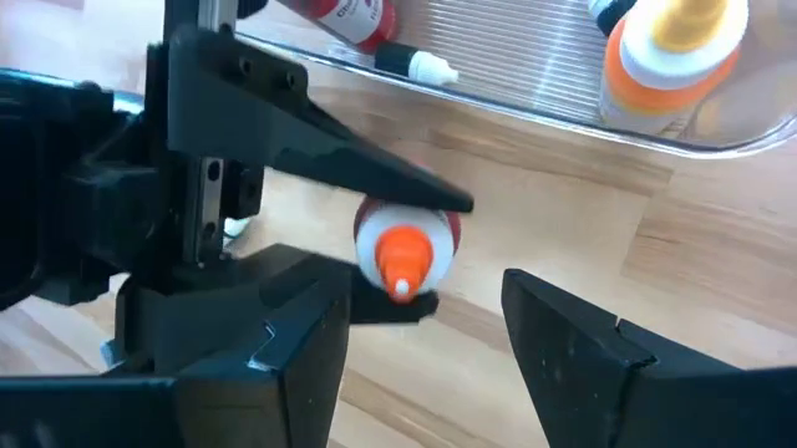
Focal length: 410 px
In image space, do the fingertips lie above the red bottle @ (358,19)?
no

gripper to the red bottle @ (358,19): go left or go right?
left

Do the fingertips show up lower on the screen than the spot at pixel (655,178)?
yes

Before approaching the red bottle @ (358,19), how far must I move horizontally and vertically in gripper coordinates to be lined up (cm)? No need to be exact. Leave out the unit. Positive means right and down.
[-3, -8]

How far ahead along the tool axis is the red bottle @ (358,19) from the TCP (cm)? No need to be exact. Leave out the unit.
14

